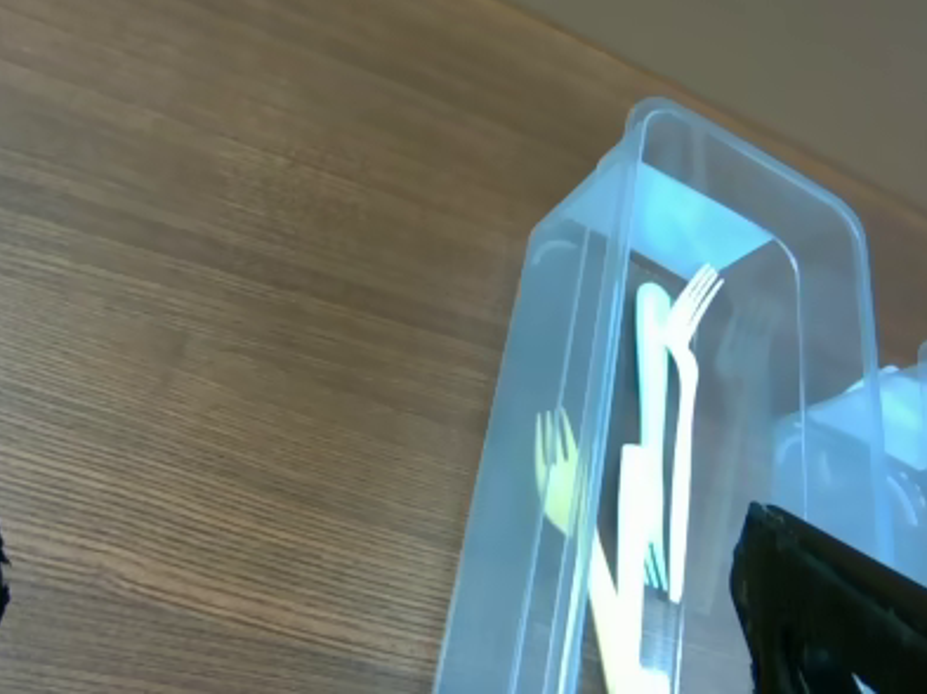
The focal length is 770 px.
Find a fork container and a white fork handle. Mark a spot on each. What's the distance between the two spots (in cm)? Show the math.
Fork container: pixel (687, 201), depth ≈ 37.2 cm
White fork handle: pixel (687, 371), depth ≈ 39.8 cm
Gap across the image ≈ 8.7 cm
Depth gap = 39.8 - 37.2 = 2.6 cm
Total distance = sqrt(gap across the image^2 + depth gap^2) = sqrt(8.7^2 + 2.6^2) = 9.1 cm
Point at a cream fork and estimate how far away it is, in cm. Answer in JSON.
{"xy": [692, 300], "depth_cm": 41.0}
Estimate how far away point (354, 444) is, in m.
0.323
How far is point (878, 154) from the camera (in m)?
0.533
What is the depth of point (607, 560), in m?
0.343
